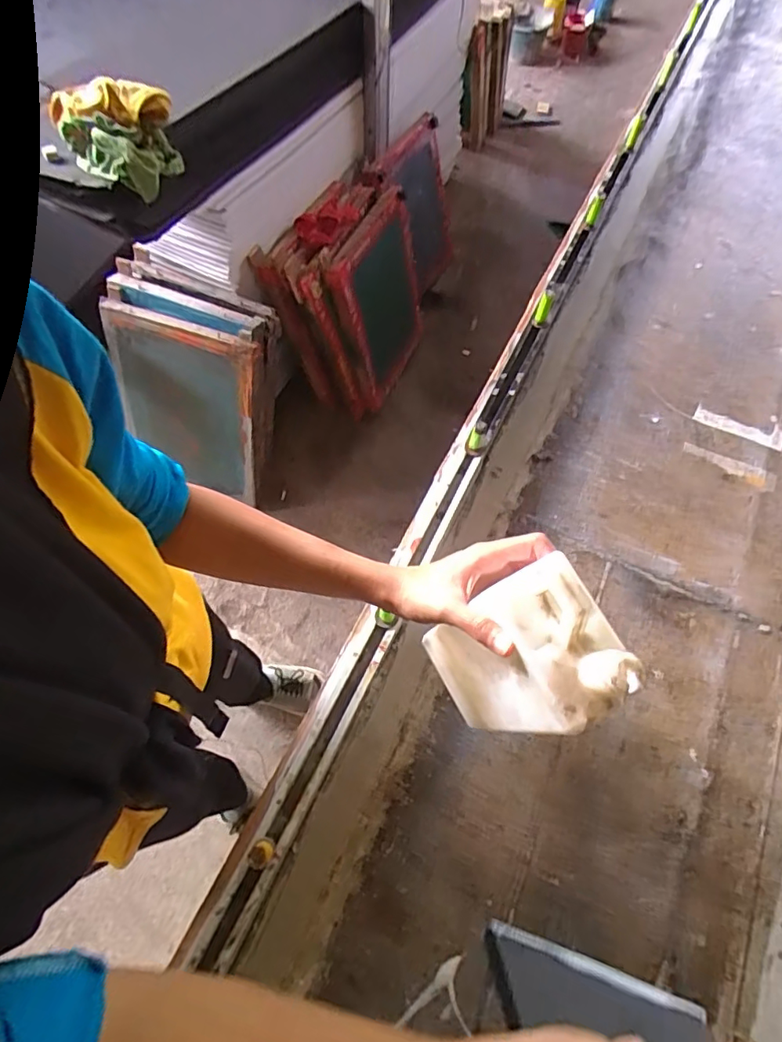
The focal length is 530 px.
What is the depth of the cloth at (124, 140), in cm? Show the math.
Edge pixels: (49, 115), (170, 115)
True span ≈ 20.2 cm
Apparent span = 170 - 49 = 121 px
Distance = focal length · true span / apparent span = 530 · 20.2 / 121 = 88.5 cm
